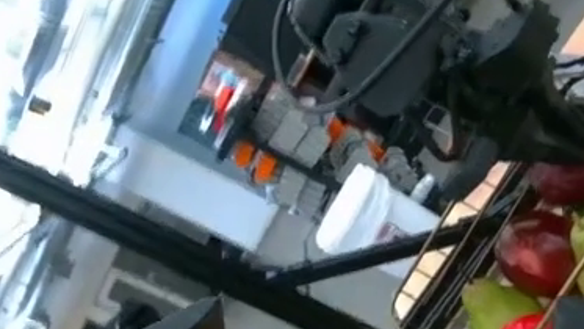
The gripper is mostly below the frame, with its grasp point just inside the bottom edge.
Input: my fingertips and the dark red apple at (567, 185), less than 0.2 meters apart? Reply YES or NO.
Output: NO.
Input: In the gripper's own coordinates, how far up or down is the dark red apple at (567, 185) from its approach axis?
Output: Down 0.063 meters.
